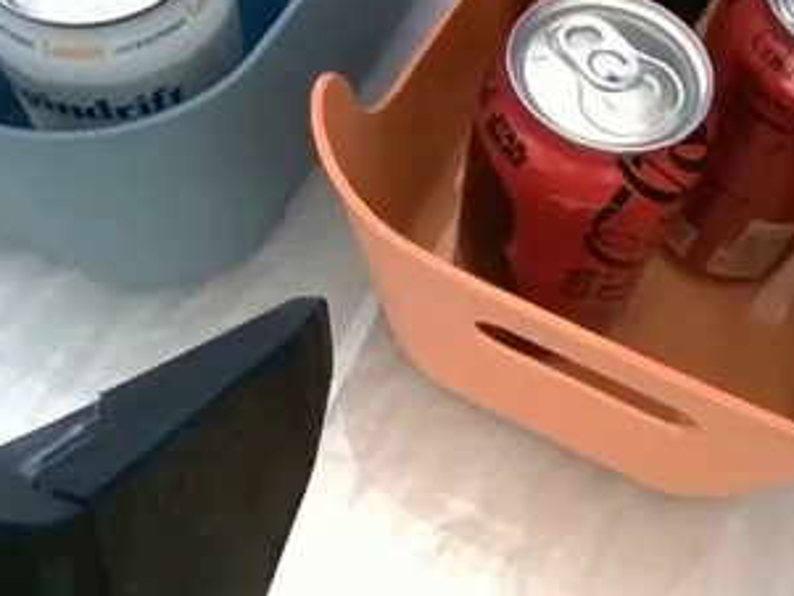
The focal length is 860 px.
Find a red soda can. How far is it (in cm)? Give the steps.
Location: (586, 149)
Edges: (480, 96), (681, 196)
Size in pixels = sqrt((681 - 480)**2 + (196 - 96)**2) = 225 px
Real size ~ 5.8 cm
Distance from the camera = focal length * real size / size in pixels = 860 * 5.8 / 225 = 22.2 cm
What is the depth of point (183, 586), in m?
0.07
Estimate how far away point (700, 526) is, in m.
0.29
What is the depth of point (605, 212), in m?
0.22
